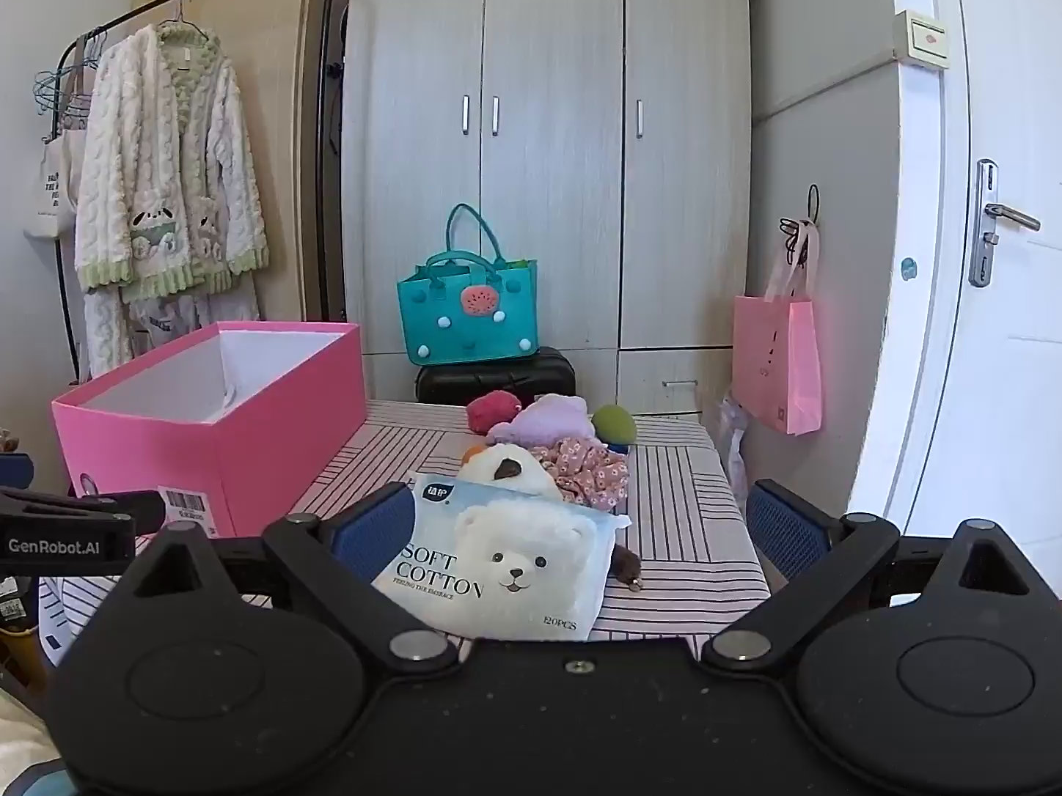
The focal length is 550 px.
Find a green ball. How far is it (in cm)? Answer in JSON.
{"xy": [614, 423], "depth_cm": 53.6}
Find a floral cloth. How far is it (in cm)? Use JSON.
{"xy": [591, 473], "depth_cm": 42.9}
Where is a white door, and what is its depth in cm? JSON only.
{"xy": [1027, 223], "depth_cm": 67.2}
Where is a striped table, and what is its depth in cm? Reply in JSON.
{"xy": [683, 517], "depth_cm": 42.5}
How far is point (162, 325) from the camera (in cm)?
127.9
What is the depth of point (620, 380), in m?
1.46
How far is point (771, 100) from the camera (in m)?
1.23
